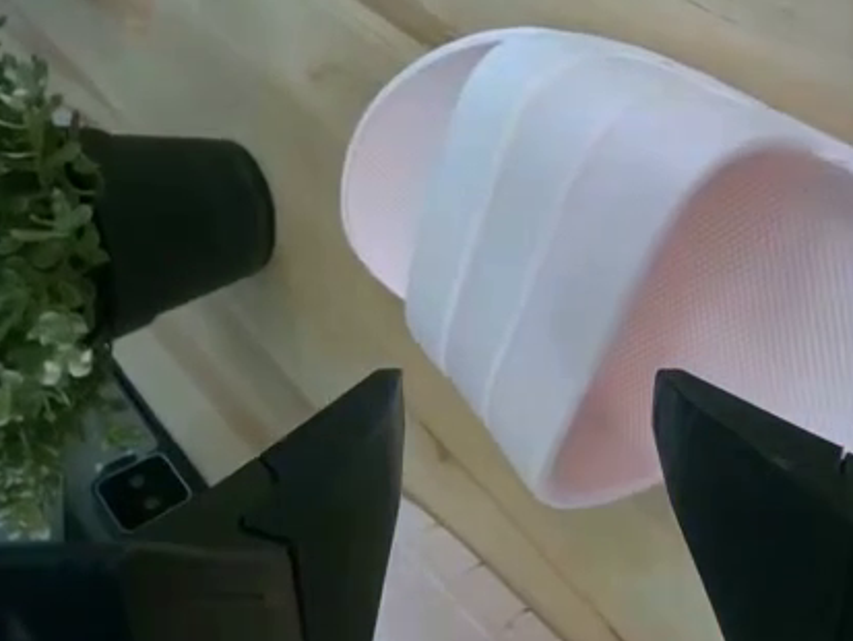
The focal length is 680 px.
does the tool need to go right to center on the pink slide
Yes
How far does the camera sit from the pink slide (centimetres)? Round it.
That's 13 cm.
